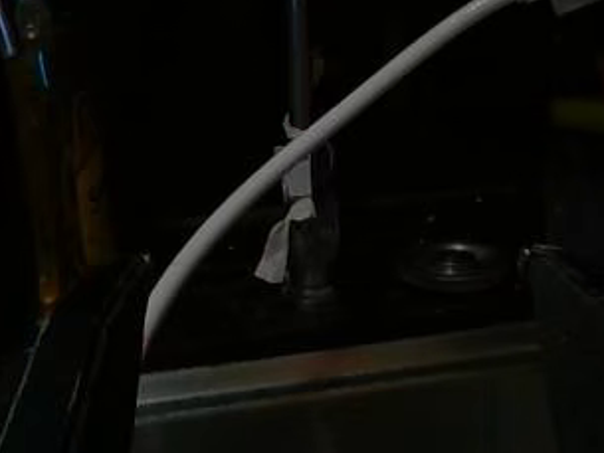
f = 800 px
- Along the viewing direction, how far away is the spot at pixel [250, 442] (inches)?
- 19.6 inches
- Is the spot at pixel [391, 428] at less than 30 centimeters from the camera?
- no
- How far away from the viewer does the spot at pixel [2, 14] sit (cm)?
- 35.7 centimeters
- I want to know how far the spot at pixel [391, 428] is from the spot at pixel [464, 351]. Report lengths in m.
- 0.082 meters
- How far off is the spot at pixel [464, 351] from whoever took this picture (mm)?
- 552 millimeters
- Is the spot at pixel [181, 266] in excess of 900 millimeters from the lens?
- no
